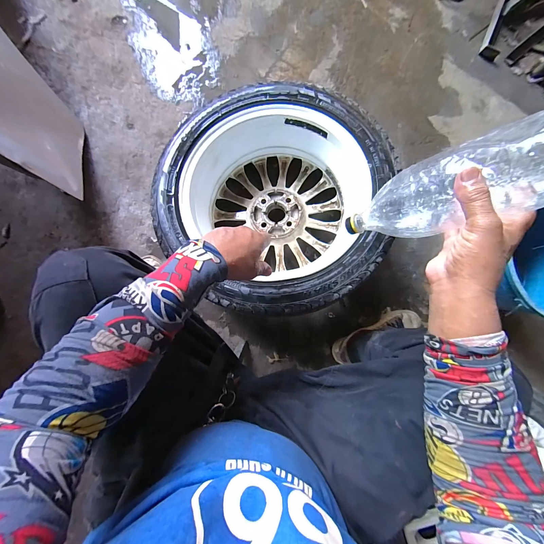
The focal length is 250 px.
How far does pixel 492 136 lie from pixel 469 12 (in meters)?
1.277

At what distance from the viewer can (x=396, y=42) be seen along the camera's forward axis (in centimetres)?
92.0

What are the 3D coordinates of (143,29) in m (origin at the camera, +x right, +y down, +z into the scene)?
(-0.426, -0.801, 0.811)

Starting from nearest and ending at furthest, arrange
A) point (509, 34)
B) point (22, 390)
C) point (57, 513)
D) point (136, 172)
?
point (57, 513)
point (22, 390)
point (136, 172)
point (509, 34)

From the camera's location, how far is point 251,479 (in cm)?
24.4

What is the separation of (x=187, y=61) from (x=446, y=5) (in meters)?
1.052

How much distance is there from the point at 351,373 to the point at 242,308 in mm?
236

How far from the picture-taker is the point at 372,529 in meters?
0.321

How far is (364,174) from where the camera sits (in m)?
0.579

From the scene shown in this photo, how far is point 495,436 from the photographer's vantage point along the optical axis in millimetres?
226

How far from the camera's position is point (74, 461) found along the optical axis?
0.193 m

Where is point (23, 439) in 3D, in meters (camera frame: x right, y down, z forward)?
(-0.181, 0.122, 0.179)

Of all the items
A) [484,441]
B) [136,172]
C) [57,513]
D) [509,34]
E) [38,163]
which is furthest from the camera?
[509,34]

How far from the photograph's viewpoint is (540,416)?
58.1 cm

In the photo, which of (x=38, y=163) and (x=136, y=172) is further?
(x=136, y=172)

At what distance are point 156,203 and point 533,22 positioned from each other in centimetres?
159.9

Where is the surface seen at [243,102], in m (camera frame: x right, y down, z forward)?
(-0.070, -0.416, 0.602)

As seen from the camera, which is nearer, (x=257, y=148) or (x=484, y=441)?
(x=484, y=441)

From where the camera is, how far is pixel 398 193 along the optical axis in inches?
12.01

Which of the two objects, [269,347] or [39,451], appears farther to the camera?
[269,347]

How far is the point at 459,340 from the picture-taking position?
0.244m

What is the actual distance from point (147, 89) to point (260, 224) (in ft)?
1.985

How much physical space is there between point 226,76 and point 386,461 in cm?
108.3
